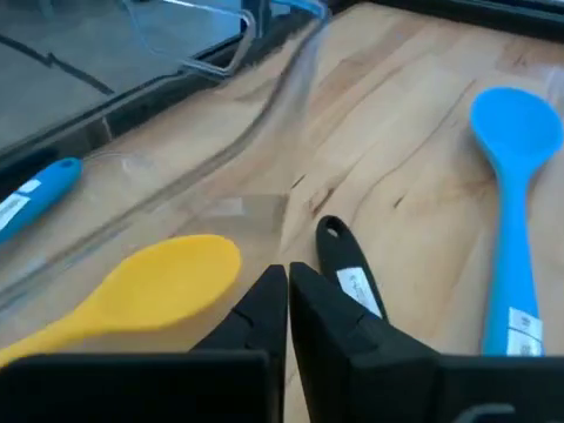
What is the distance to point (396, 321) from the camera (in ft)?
0.562

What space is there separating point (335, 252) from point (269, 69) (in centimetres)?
21.9

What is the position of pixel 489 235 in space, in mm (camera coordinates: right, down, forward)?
(112, 13, 213)

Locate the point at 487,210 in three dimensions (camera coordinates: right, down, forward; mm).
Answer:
(118, 0, 227)

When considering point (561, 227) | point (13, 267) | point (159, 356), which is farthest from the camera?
point (561, 227)

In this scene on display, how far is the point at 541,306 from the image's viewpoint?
18.2cm

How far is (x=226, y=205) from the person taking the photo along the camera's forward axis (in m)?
0.217

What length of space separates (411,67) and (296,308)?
0.334m

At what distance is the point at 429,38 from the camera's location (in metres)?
0.411

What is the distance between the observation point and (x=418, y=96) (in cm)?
32.0

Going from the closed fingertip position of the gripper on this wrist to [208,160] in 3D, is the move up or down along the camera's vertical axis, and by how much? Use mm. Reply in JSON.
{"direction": "up", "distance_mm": 54}

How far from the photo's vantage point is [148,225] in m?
0.202

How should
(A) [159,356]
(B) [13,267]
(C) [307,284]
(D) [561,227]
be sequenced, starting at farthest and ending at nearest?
(D) [561,227] → (B) [13,267] → (C) [307,284] → (A) [159,356]

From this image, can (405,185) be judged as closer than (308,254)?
No

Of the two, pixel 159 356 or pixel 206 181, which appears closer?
pixel 159 356

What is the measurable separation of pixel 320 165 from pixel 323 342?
18.6cm

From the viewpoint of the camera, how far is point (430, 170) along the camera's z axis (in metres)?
0.250

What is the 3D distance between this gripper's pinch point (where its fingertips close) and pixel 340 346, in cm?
4.8

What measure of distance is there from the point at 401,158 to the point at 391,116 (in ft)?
0.169

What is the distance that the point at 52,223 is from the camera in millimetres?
197

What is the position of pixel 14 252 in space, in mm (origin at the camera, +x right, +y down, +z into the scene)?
(-136, 21, 182)

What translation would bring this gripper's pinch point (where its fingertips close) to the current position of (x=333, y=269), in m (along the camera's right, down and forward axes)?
(0.021, 0.006, 0.066)

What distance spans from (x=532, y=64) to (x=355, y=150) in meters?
0.242

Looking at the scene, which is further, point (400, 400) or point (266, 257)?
point (266, 257)

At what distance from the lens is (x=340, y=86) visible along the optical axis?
1.070ft

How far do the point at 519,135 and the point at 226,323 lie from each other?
0.857 feet

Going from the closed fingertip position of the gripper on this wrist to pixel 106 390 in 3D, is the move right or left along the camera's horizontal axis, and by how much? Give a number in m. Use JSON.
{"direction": "left", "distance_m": 0.019}
